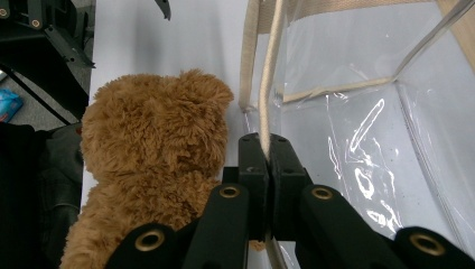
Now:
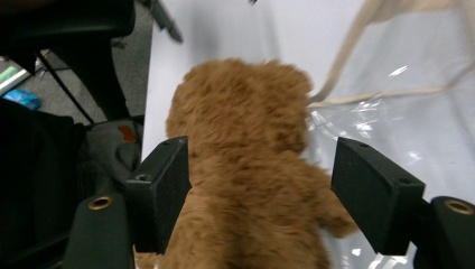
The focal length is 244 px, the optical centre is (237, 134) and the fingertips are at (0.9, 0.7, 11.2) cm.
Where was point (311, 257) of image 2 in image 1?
out of view
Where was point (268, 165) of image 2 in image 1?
[163, 191]
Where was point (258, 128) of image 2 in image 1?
[154, 154]
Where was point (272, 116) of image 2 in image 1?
[172, 138]
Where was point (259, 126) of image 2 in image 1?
[155, 151]
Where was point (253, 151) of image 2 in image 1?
[150, 178]
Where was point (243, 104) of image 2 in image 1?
[139, 129]
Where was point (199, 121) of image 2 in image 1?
[99, 148]
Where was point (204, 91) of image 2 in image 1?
[101, 117]
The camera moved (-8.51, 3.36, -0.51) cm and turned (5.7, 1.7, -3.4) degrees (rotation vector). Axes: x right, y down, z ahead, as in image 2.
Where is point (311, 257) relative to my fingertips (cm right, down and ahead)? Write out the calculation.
In image 1: out of view, so can't triangulate
Depth ≈ 15.0 cm
Right of the camera = (x - centre x) * depth / focal length = (311 - 237) * 15.0 / 244 = 4.5 cm
Down from the camera = (y - centre y) * depth / focal length = (257 - 134) * 15.0 / 244 = 7.6 cm
From the fingertips = (right, down, depth) - fingertips = (4.5, 7.6, 15.0) - (0.9, 0.7, 11.2) = (3.6, 6.9, 3.8) cm
Between the fingers? no
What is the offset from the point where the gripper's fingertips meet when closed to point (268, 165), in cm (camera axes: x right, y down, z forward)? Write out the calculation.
In image 1: (163, 191)
Lens distortion: small
With the camera's turn undone = (163, 191) rotated by (-5.7, -1.7, 3.4) degrees = (149, 213)
Shift in x = 149 - 268 = -119 px
Pixels from centre = 149 - 237 = -88 px
Depth = (focal length * move right - pixels from centre * move ahead) / shift = (244 * (-8.51) - (-88) * (-0.51)) / (-119) = (-2076.44 - 44.88) / (-119) = -2121.32 / (-119) = 17.8 cm
Right of the camera = (x - centre x) * depth / focal length = (268 - 237) * 17.8 / 244 = 2.3 cm
Down from the camera = (y - centre y) * depth / focal length = (165 - 134) * 17.8 / 244 = 2.3 cm
From the fingertips = (right, down, depth) - fingertips = (2.3, 2.3, 17.8) - (0.9, 0.7, 11.2) = (1.4, 1.6, 6.6) cm
Between the fingers? no
